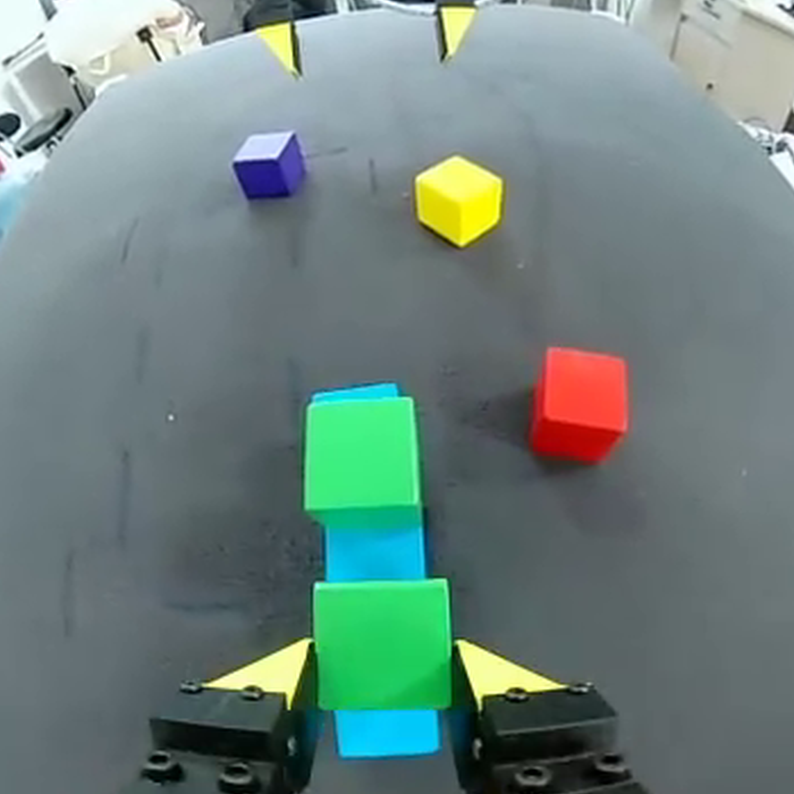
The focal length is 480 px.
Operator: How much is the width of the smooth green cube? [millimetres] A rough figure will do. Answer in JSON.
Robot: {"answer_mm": 32}
